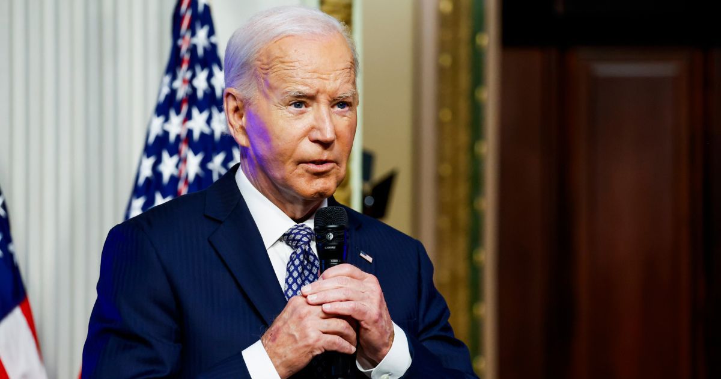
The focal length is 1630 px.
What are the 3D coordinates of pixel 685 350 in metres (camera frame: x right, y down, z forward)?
(1.65, 0.82, 8.28)

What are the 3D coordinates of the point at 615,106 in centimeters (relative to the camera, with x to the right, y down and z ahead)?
(129, -42, 827)

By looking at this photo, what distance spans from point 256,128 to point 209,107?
241 cm

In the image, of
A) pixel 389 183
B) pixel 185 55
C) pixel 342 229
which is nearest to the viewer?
pixel 342 229

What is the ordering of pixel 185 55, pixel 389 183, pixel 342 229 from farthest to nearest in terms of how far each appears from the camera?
pixel 389 183
pixel 185 55
pixel 342 229

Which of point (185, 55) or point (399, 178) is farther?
point (399, 178)

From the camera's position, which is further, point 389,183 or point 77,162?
point 389,183

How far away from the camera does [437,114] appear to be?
27.2 feet

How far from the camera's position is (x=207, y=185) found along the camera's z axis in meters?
5.28

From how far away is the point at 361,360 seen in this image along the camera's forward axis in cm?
288

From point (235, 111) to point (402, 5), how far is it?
215 inches

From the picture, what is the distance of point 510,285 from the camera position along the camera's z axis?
8.37 metres

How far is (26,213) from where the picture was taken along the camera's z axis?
537cm

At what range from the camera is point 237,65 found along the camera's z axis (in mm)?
3133

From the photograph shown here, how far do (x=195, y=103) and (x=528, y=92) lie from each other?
330 centimetres

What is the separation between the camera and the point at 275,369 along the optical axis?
8.73ft

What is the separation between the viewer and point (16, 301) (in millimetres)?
4992

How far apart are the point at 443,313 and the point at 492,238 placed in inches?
186

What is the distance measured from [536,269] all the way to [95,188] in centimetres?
336

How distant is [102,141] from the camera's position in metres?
5.53

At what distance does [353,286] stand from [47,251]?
9.40 feet

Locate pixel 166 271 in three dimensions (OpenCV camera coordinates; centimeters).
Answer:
(-34, 14, 287)
